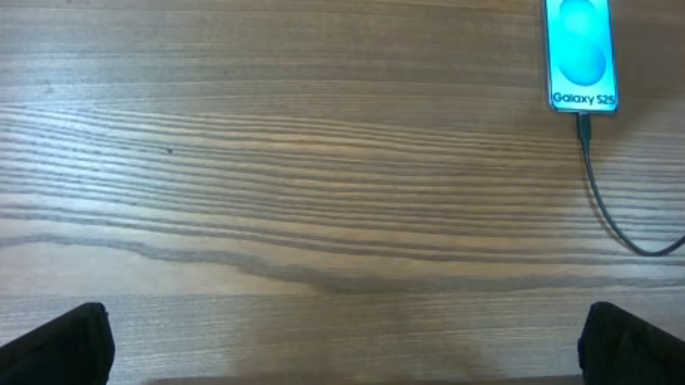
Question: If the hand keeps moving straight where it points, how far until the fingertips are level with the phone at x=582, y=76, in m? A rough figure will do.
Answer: 0.38m in the pointing direction.

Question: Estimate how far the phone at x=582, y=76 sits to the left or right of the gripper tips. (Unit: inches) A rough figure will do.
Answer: Roughly 9in right.

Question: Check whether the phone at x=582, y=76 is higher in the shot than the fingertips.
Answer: Yes.

